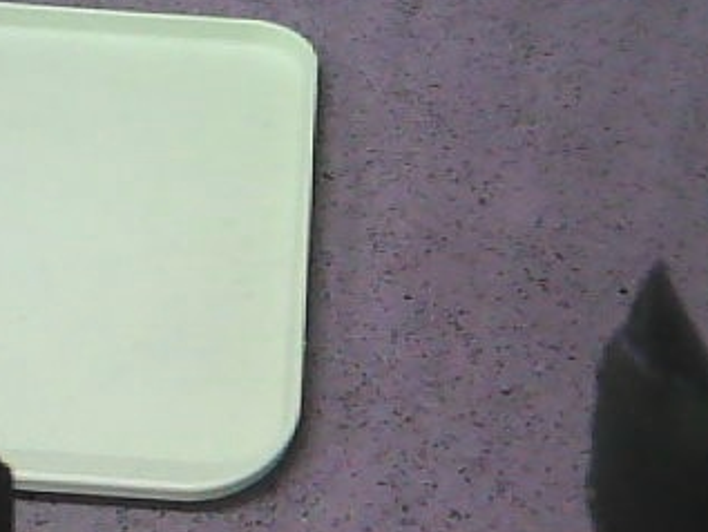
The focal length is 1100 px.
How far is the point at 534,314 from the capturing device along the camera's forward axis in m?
0.409

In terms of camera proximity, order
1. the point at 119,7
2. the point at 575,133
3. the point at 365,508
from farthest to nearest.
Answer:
the point at 119,7
the point at 575,133
the point at 365,508

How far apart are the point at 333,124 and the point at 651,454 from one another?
0.387 m

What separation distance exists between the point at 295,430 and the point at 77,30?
24.8 cm

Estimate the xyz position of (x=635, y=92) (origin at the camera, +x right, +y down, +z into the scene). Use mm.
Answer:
(130, -80, 515)

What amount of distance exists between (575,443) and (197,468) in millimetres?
121

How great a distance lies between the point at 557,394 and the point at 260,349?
0.331 ft

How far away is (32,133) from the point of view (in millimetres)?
456

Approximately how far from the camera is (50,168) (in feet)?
1.445

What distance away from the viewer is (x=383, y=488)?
0.351 meters

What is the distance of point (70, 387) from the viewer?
0.366 metres

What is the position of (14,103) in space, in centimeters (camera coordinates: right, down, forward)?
(-14.9, -7.0, 46.9)

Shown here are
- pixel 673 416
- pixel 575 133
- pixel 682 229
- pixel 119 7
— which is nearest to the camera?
pixel 673 416

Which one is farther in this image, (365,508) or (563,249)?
(563,249)

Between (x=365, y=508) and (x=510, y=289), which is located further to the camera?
(x=510, y=289)

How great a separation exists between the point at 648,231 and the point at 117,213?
21.0 cm

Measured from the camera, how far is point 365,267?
0.419 meters

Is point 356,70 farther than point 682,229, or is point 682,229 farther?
point 356,70

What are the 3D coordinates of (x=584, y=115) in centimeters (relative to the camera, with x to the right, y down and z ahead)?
(10.3, -6.8, 49.9)

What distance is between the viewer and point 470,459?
14.27 inches

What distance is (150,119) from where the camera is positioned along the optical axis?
0.469 meters

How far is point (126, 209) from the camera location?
16.83 inches

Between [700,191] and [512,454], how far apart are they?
0.542ft
